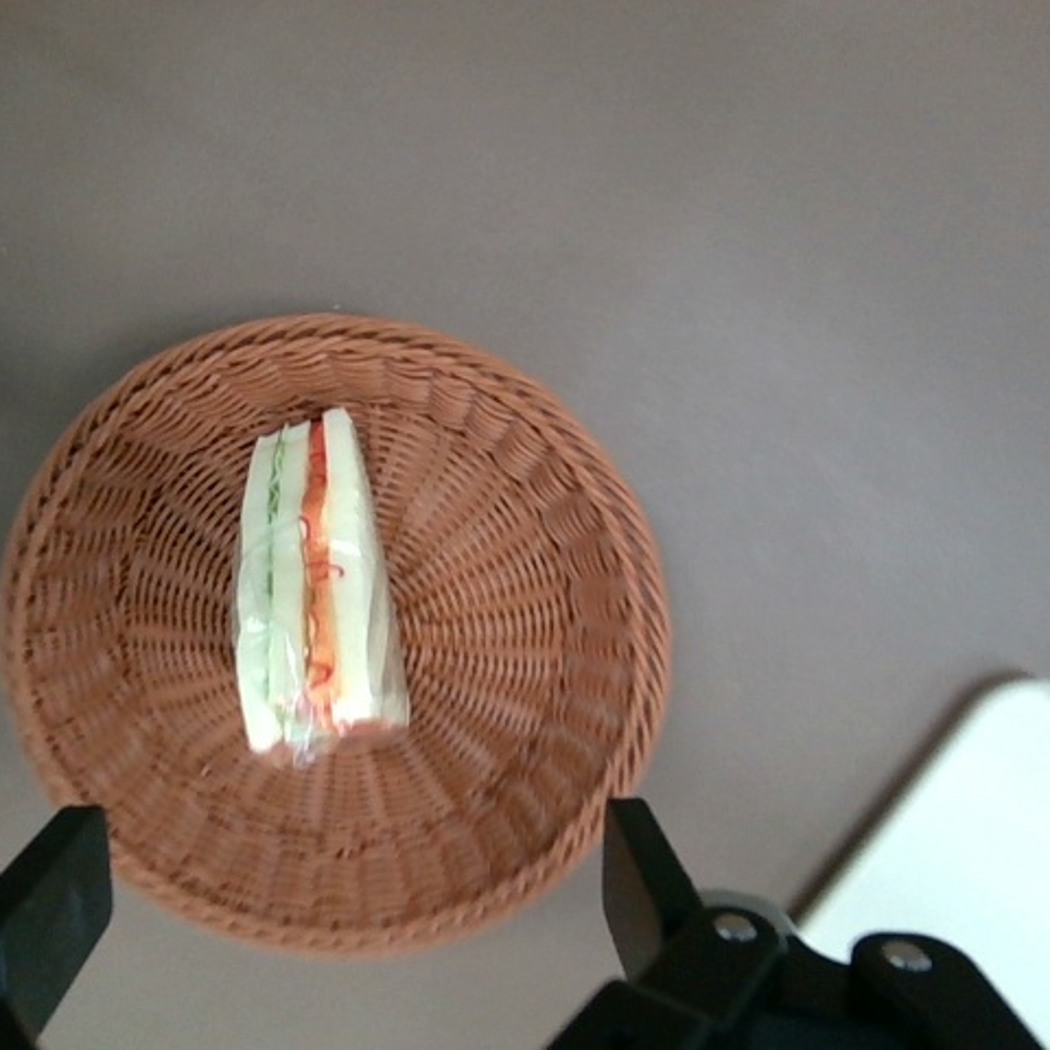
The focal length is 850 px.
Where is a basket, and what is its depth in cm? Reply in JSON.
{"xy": [394, 847], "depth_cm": 42.3}
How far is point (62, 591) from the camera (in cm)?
38.6
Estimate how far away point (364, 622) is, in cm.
32.3
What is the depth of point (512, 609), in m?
0.410
